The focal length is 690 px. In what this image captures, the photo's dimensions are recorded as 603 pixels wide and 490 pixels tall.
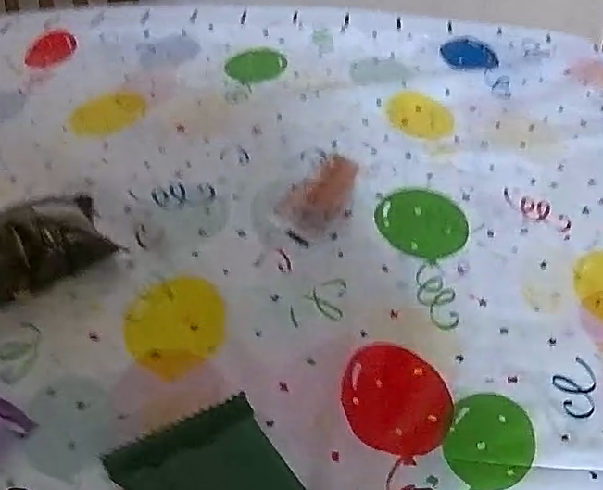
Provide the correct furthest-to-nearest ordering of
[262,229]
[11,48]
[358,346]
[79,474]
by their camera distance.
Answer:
[11,48]
[262,229]
[358,346]
[79,474]

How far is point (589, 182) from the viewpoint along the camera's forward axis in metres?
0.342

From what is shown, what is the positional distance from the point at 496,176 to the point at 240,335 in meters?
0.165

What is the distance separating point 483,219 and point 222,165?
13.1 centimetres

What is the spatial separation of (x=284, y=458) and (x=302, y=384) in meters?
0.032

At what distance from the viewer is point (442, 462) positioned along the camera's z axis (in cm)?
21.7

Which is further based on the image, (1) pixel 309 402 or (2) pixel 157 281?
(2) pixel 157 281

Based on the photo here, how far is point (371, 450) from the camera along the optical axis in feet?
0.723

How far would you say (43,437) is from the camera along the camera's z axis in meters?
0.222

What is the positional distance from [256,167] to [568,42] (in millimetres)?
284

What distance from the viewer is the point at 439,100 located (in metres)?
0.401

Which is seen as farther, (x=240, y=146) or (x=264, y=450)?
(x=240, y=146)

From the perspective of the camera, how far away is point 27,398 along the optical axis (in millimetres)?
234

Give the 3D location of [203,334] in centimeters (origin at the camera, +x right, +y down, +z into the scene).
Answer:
(-3.7, 3.4, 26.0)

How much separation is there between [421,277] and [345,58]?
0.204 meters

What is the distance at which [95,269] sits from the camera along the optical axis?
28.8 centimetres

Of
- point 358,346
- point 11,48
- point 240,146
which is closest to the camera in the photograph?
point 358,346

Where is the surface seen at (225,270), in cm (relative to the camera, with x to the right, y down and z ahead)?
(-3.1, 1.1, 28.6)

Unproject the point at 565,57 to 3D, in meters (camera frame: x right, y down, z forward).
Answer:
(0.185, -0.134, 0.450)

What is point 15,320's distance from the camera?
264mm

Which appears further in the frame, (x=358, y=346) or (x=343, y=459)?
(x=358, y=346)

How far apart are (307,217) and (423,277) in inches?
2.44

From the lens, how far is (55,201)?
28.7 cm
